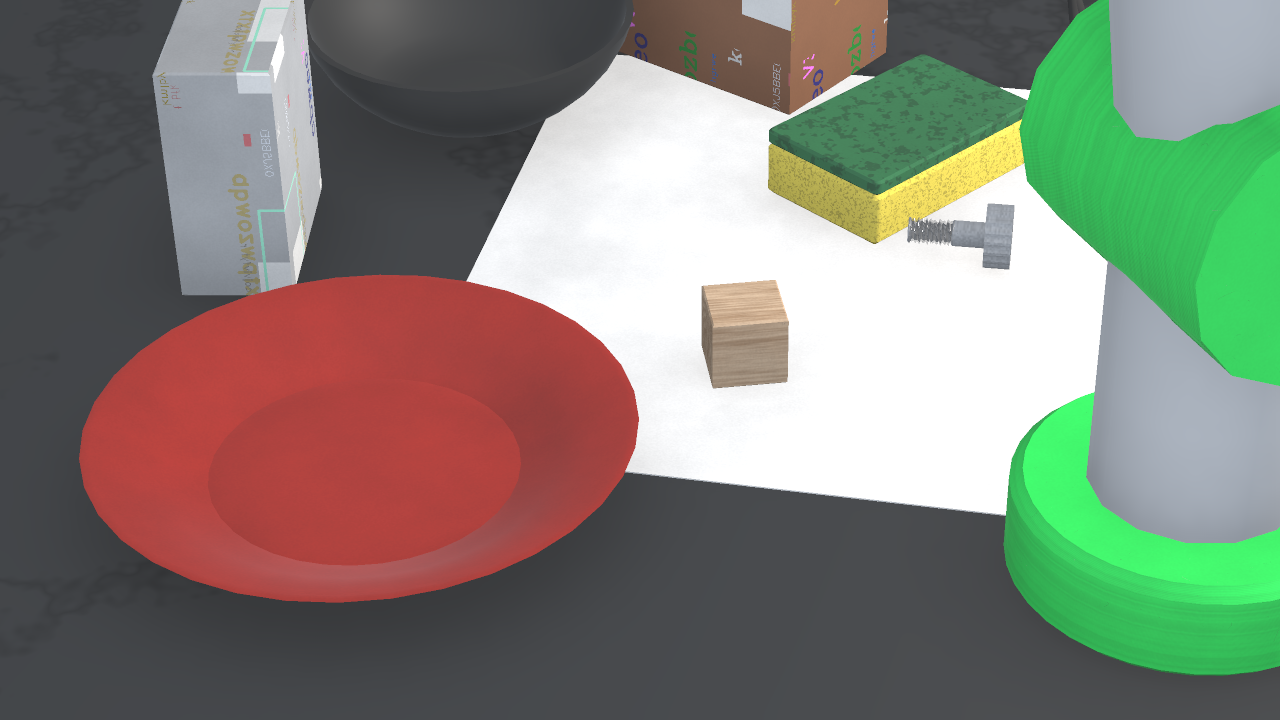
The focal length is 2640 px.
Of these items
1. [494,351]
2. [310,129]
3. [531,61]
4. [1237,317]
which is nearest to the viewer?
[1237,317]

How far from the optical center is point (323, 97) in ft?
3.626

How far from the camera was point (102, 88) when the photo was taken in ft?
3.657

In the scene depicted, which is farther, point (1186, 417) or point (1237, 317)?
point (1186, 417)

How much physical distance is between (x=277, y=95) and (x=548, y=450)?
0.556ft

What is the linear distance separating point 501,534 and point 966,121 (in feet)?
0.944

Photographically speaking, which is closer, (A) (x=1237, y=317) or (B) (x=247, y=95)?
(A) (x=1237, y=317)

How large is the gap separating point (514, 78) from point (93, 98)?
177 mm

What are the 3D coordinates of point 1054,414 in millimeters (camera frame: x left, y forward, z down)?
(-133, 849, 18)

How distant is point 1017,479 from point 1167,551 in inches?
2.20

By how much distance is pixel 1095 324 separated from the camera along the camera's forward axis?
95.4cm

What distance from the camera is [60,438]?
90.7cm

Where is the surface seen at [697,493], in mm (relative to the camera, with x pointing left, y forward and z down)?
(-19, 876, 44)

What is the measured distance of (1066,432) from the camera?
84.1 centimetres

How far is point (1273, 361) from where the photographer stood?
0.736 metres

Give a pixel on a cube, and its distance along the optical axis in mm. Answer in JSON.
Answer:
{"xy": [745, 334], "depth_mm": 913}

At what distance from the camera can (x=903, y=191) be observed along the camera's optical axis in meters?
0.997

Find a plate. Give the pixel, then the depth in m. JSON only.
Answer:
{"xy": [359, 438], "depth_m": 0.897}

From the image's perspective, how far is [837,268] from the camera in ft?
3.241
